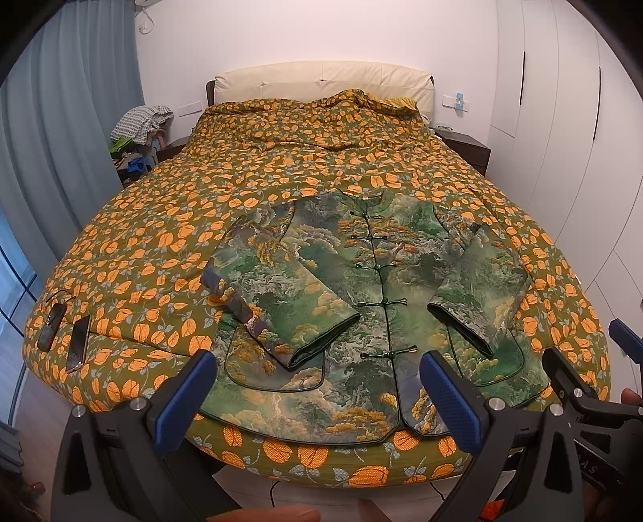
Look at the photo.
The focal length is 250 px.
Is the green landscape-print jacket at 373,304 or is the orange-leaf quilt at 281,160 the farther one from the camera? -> the orange-leaf quilt
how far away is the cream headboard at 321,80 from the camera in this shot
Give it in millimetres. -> approximately 1272 mm
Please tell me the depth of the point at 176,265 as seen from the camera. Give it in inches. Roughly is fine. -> approximately 20 in
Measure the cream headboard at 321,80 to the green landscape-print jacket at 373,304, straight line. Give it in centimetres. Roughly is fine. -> approximately 163 cm
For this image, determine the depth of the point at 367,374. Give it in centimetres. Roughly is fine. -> approximately 31 cm
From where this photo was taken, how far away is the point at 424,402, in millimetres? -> approximately 267 mm
